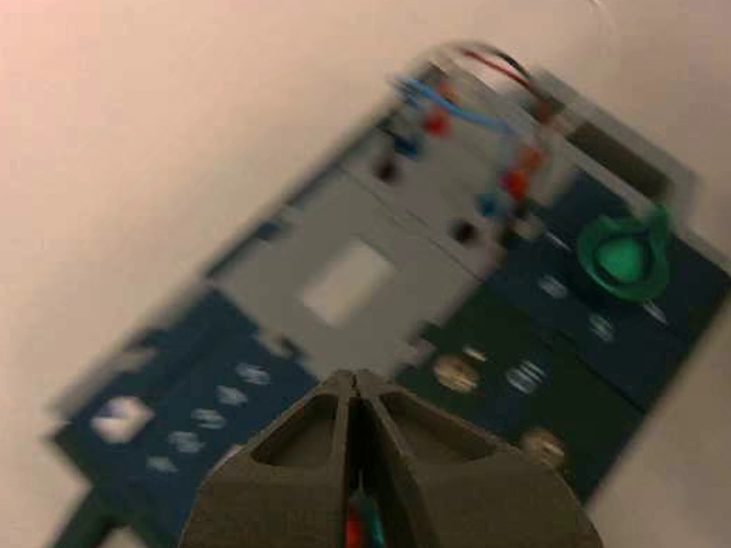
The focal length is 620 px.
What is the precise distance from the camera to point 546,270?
0.341m

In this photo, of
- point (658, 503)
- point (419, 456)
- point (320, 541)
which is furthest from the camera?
point (658, 503)

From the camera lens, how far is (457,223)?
0.346m

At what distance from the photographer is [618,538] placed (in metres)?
0.371

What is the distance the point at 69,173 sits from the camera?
0.410m

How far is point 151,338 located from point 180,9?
30.1 centimetres

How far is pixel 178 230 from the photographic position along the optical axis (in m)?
0.403

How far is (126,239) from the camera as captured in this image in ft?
1.302

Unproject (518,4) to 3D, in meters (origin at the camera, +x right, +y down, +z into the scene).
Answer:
(0.124, -0.222, 0.520)

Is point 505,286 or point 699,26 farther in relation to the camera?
point 699,26

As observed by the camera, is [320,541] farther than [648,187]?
No

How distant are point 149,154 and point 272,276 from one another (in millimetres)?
168

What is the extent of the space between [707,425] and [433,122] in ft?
0.856

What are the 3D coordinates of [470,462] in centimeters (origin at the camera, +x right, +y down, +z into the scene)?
(1.5, 2.7, 8.9)

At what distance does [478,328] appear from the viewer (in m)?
0.323

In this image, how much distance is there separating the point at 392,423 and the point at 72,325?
32.8 centimetres

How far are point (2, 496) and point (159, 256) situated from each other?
0.556 feet

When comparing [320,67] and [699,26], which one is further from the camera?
[699,26]

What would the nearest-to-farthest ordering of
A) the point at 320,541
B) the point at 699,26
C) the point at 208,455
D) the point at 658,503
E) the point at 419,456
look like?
the point at 320,541 → the point at 419,456 → the point at 208,455 → the point at 658,503 → the point at 699,26

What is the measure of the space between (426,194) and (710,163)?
27.0 cm

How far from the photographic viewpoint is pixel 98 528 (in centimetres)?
26.4

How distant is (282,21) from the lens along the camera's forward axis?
0.480 m

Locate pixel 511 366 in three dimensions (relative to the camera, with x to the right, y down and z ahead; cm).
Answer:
(7.3, 4.7, 31.7)
